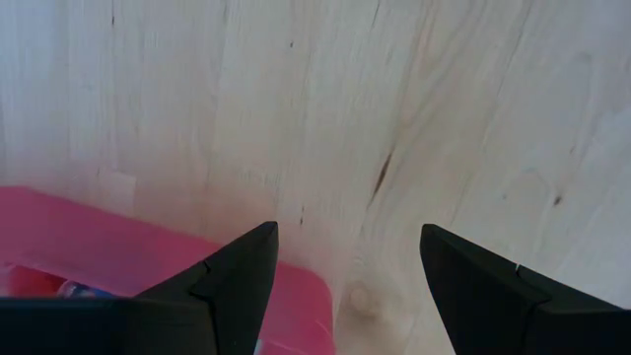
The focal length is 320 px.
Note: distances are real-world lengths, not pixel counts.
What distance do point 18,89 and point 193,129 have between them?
117 millimetres

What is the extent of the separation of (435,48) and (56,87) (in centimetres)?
21.8

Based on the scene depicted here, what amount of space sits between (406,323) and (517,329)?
144 millimetres

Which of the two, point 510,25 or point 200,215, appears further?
point 200,215

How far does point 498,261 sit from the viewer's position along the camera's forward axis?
76mm

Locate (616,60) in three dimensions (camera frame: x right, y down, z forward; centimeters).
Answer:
(13.4, -5.4, 14.2)

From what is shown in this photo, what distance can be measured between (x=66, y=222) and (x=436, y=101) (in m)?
0.222

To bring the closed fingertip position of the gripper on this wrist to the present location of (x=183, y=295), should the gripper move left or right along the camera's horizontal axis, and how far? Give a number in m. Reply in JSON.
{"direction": "left", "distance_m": 0.035}

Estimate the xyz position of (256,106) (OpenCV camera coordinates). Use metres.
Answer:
(-0.033, -0.040, 0.173)

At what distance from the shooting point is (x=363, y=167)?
17.2 centimetres

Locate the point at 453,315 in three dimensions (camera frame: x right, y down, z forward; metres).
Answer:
(0.036, 0.036, 0.084)

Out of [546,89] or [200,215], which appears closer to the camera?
[546,89]

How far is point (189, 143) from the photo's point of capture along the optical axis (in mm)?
185

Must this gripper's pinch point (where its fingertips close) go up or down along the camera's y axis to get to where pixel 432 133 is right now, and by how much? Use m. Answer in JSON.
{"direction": "up", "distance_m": 0.043}

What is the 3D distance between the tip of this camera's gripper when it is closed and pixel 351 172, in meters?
0.069

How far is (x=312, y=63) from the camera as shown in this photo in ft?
0.535

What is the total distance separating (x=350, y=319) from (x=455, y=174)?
0.355ft

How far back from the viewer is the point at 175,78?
177 millimetres

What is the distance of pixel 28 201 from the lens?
0.201 m

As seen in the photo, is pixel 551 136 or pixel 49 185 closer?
pixel 551 136

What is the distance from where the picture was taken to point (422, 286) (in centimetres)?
18.4

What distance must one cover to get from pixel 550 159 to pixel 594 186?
26mm

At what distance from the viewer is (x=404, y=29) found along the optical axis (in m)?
0.152

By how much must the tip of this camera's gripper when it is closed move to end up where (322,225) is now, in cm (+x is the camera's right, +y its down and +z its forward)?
(-0.8, 0.7, 7.5)

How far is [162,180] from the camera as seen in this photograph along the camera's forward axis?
19.5cm
